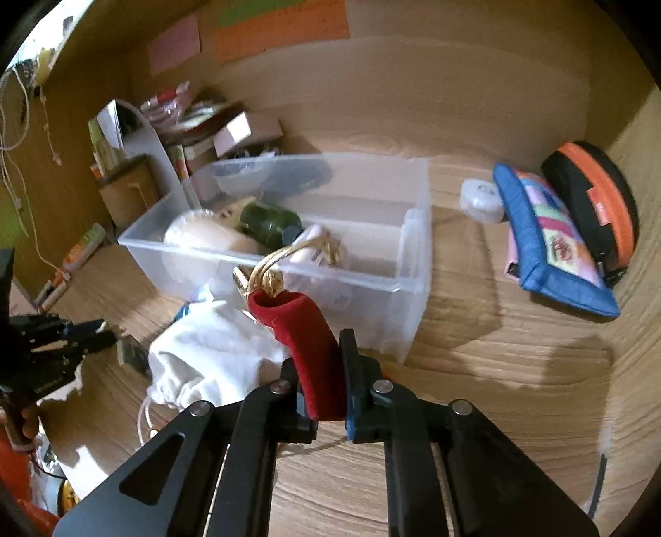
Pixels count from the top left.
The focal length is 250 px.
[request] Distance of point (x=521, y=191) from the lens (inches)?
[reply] 7.5 in
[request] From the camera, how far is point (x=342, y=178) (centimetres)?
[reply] 25.1 cm
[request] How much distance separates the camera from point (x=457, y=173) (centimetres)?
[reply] 28.9 cm
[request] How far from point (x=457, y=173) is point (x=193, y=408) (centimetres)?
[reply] 35.9 cm
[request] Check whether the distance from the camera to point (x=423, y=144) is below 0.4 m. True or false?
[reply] true
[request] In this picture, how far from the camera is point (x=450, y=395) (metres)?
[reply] 0.138 m
